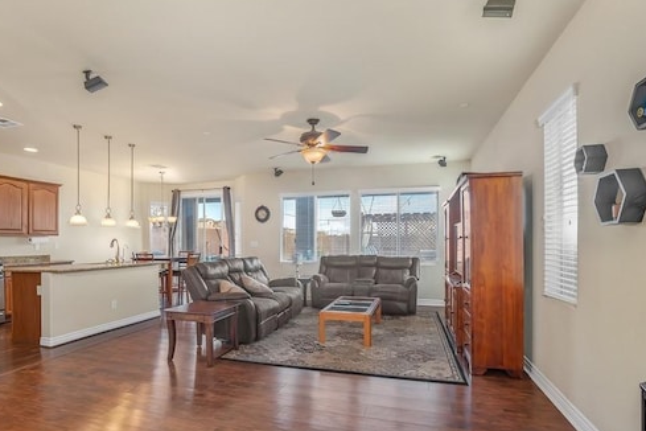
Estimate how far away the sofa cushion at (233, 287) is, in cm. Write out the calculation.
Endpoints: (219, 291), (246, 291)
True size: about 34.4 cm
Apparent size = 246 - 219 = 27 px
Focal length: about 370 px
Distance from the camera = focal length * true size / apparent size = 370 * 34.4 / 27 = 471.4 cm
